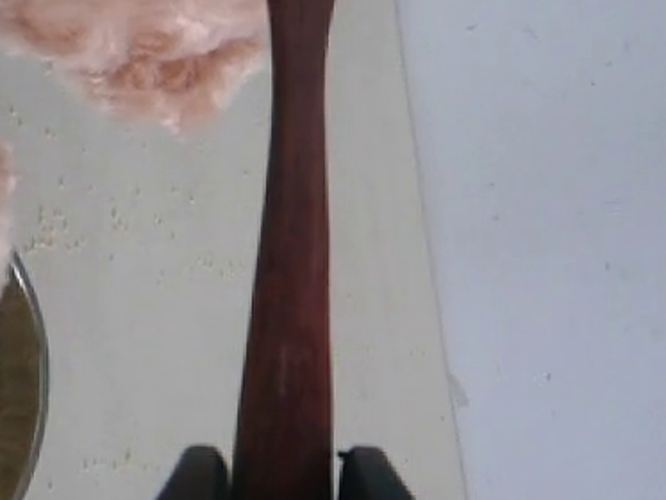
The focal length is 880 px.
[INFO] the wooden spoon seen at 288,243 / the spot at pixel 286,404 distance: 2.0 centimeters
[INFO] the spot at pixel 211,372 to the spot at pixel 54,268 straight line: 9.5 centimeters
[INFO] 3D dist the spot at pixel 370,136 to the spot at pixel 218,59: 30.5 centimeters
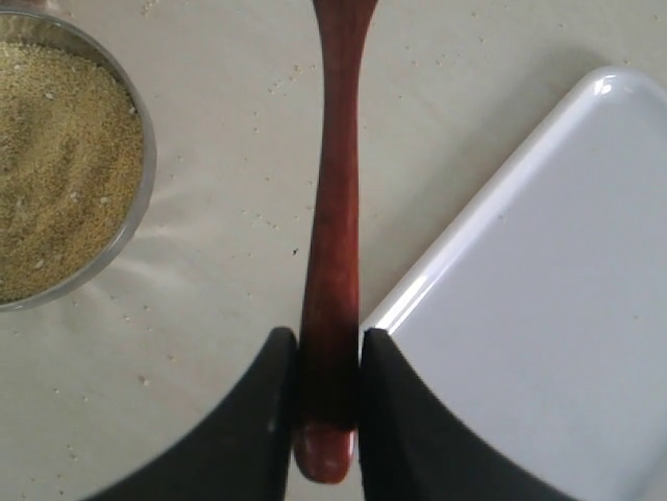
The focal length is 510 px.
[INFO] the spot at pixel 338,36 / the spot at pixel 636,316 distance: 26.9 centimeters
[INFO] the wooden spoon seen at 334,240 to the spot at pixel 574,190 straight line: 25.1 centimeters
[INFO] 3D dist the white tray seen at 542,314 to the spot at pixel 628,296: 5.4 centimeters
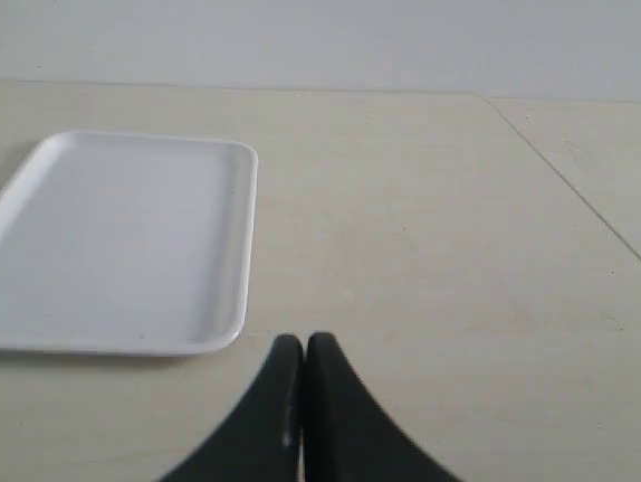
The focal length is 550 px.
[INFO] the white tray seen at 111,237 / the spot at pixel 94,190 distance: 6.8 centimeters
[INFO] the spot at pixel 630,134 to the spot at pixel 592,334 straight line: 39.0 centimeters
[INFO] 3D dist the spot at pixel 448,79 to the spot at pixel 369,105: 11.3 centimeters
